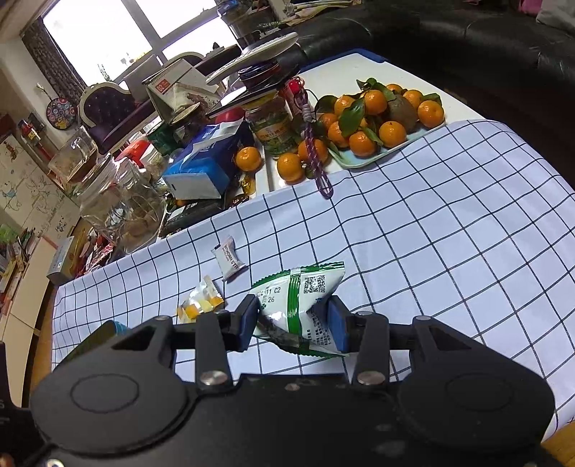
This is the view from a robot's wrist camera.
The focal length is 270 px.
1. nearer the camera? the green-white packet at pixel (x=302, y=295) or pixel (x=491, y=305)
the green-white packet at pixel (x=302, y=295)
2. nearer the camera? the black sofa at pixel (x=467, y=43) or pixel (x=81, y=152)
pixel (x=81, y=152)
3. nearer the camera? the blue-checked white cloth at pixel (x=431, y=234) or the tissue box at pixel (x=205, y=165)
the blue-checked white cloth
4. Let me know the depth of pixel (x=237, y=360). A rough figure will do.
26 centimeters
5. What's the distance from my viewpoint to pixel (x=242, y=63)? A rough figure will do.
39 centimeters
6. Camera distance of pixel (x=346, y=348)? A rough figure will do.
9 centimeters
